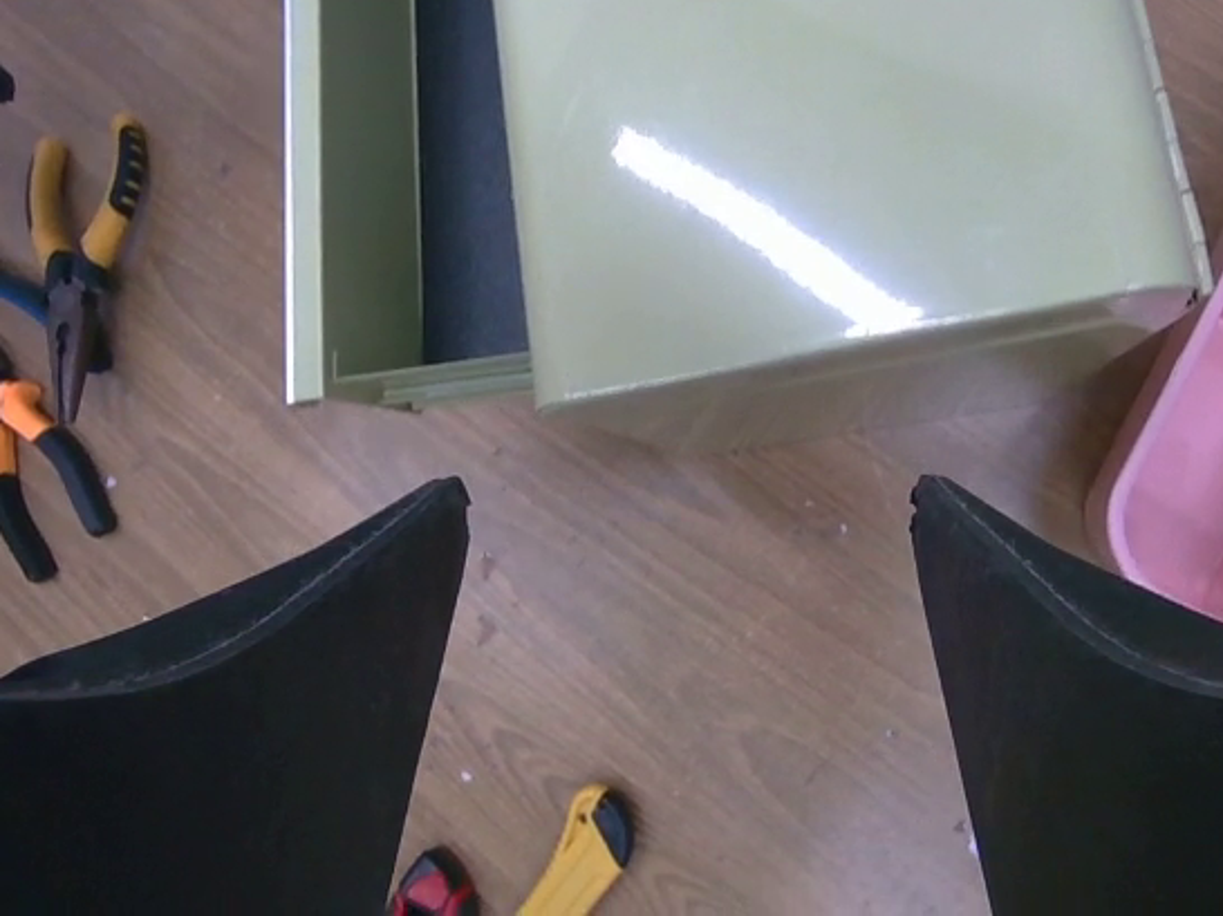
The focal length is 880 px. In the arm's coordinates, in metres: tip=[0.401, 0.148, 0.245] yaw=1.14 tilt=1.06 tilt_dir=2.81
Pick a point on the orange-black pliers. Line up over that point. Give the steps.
Orange-black pliers: pixel (23, 413)
Going straight down, the gripper lands at: (802, 523)
Gap right in the picture ≈ -0.383 m
Gap up in the picture ≈ 0.058 m
Picture right, in the arm's axes = (cos(yaw), sin(yaw)) = (cos(1.14), sin(1.14)) = (0.418, 0.909)
Picture up, in the arm's axes = (-sin(yaw), cos(yaw)) = (-0.909, 0.418)
Move = gap right × picture right + gap up × picture up = -0.383 × (0.418, 0.909) + 0.058 × (-0.909, 0.418) = (-0.213, -0.324) m
Target = tip + move = (0.401, 0.148) + (-0.213, -0.324) = (0.188, -0.176) m
Length of the move = √((-0.213)² + (-0.324)²) = 0.388 m
Lined up before the move (within 0.02 m)? 0.388 ≥ 0.02, so no
